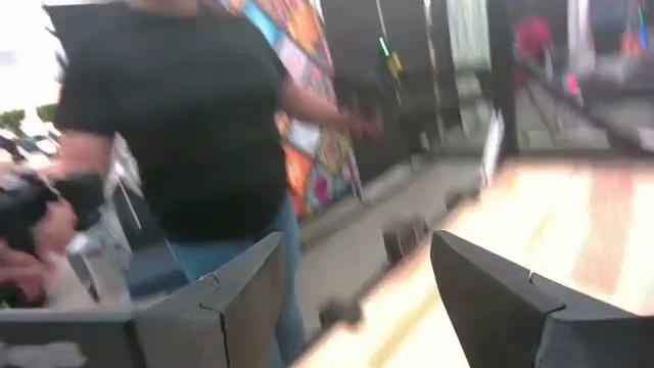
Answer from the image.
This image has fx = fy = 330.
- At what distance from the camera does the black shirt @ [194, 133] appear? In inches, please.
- From the viewpoint of this photo, the black shirt @ [194, 133] is 23in away.
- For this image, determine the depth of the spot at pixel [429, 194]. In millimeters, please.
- In camera coordinates, the spot at pixel [429, 194] has a depth of 2958mm.
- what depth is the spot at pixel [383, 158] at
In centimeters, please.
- Relative to the camera, the spot at pixel [383, 158] sits at a depth of 348cm.
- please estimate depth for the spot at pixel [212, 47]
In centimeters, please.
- Along the camera's viewing axis, the spot at pixel [212, 47] is 57cm out.
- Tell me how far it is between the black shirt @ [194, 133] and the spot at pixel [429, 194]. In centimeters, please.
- Taking depth into account, the black shirt @ [194, 133] and the spot at pixel [429, 194] are 264cm apart.
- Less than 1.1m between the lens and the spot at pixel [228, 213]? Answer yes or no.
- yes
